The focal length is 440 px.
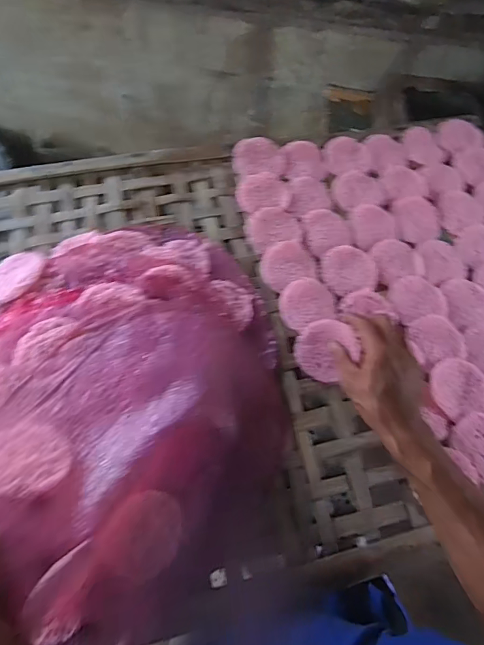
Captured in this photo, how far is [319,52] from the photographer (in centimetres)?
110.7

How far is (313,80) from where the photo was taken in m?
1.170

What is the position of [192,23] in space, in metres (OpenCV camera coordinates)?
(-0.143, -0.855, 1.147)

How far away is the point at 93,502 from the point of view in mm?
423

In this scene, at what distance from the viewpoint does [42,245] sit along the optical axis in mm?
614

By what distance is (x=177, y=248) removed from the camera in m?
0.607

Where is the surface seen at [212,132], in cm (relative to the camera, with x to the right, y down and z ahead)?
(-9.9, -64.1, 140.1)

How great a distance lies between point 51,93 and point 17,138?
0.618ft

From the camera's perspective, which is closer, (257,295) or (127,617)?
(127,617)

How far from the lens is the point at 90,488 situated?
1.408ft

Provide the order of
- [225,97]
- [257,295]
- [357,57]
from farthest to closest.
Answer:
[225,97] → [357,57] → [257,295]

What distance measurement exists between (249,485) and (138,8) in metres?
1.230

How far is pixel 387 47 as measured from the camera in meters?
1.071

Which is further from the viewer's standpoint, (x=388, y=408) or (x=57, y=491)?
(x=388, y=408)

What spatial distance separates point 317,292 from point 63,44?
1190 mm

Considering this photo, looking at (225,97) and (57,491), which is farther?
(225,97)

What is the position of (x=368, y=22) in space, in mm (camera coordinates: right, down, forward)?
(333, -787, 1036)

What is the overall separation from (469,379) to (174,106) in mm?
1223

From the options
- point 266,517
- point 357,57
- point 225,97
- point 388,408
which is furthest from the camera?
point 225,97

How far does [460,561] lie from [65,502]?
0.359m

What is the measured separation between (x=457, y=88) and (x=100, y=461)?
1.128 metres

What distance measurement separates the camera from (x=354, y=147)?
0.692m

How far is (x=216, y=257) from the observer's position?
60.7 cm
